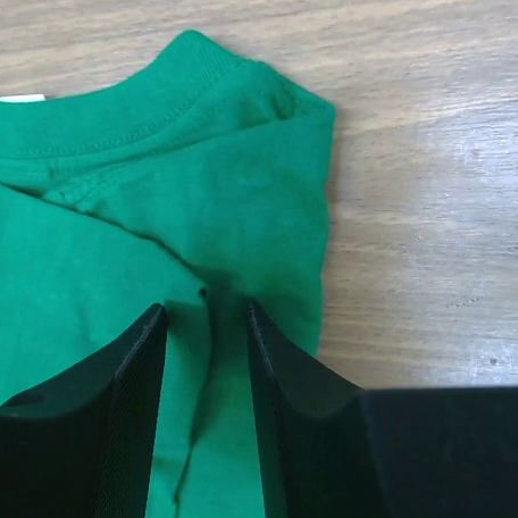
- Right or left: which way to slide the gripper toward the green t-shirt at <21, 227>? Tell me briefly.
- Measured against the claw, the green t-shirt at <21, 227> lies left.
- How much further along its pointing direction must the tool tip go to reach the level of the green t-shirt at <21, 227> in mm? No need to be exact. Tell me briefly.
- To be level with the green t-shirt at <21, 227>, the gripper must still advance 35 mm.
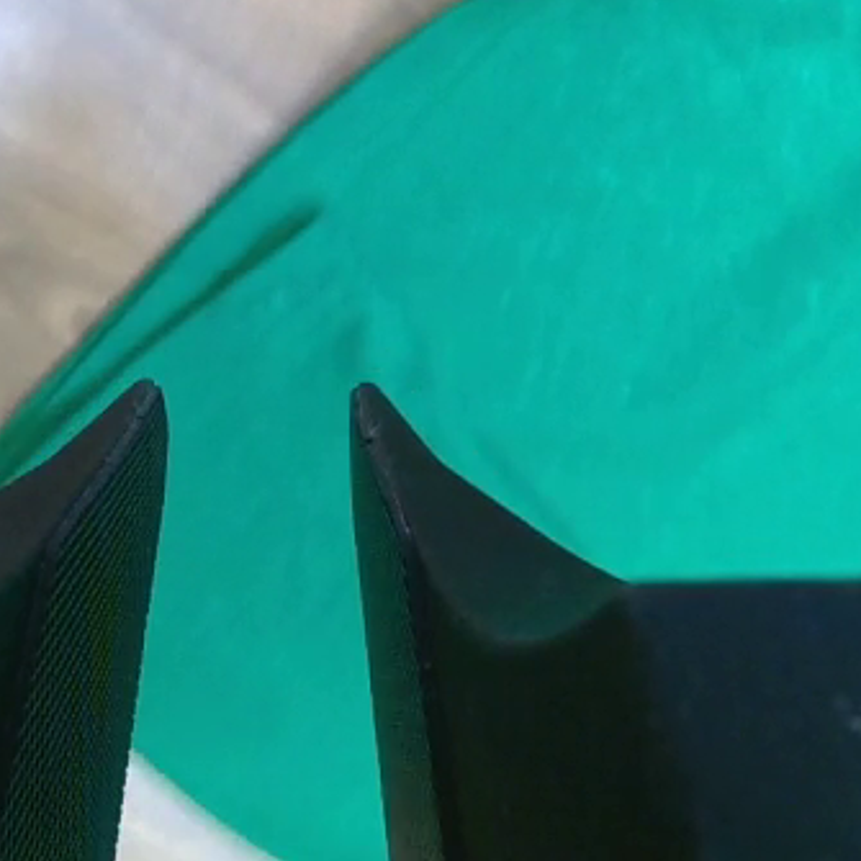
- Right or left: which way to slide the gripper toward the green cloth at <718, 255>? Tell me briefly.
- Measured against the claw, the green cloth at <718, 255> lies right.
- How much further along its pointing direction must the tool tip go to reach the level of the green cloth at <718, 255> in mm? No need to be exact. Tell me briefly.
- To be level with the green cloth at <718, 255>, the gripper must still advance 91 mm.
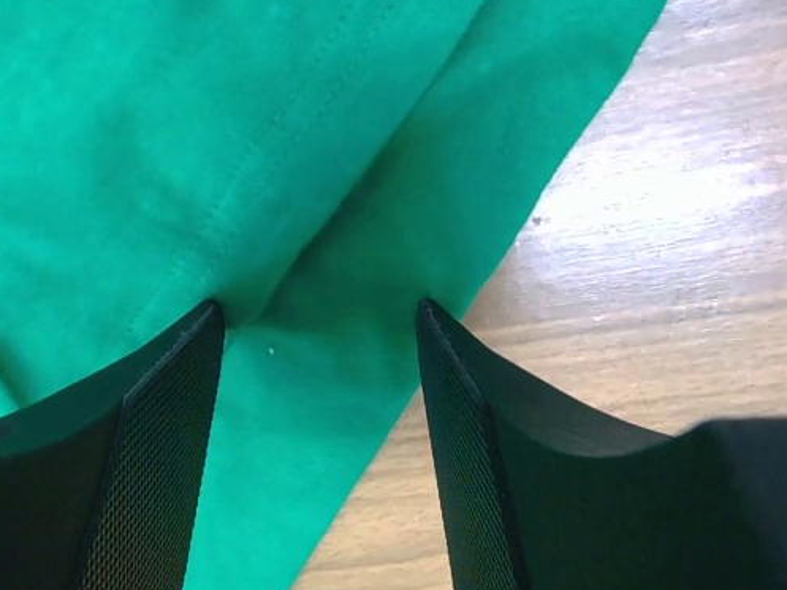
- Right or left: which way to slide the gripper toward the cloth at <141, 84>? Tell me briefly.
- Measured against the claw, the cloth at <141, 84> lies left.
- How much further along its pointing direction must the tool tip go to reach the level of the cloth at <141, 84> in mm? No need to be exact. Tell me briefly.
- To be level with the cloth at <141, 84>, the gripper must still advance 33 mm.
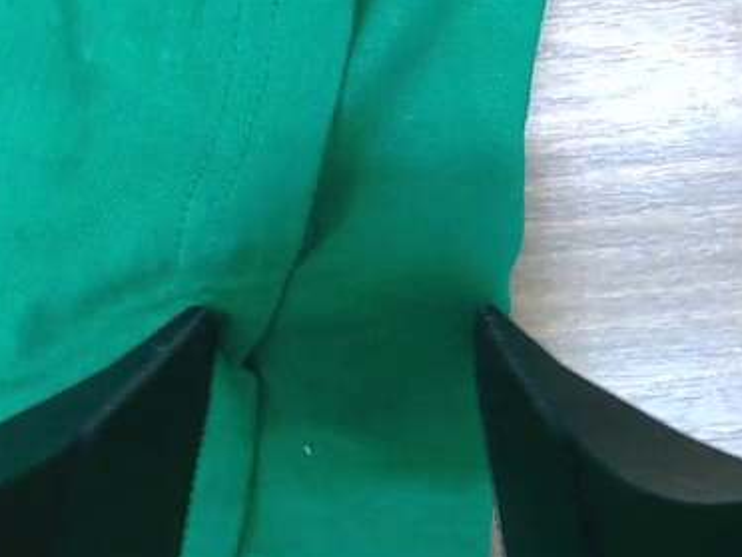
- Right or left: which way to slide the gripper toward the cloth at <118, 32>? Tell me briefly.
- Measured against the claw, the cloth at <118, 32> lies left.
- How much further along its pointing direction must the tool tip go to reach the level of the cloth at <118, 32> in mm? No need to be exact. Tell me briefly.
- To be level with the cloth at <118, 32>, the gripper must still advance 41 mm.
